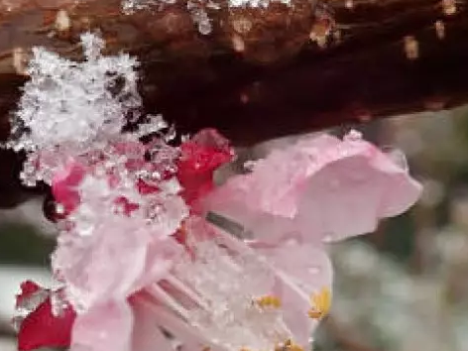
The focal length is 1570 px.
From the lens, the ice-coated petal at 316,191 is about 3.8 inches away.
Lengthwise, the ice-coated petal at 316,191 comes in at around 0.5 inches.
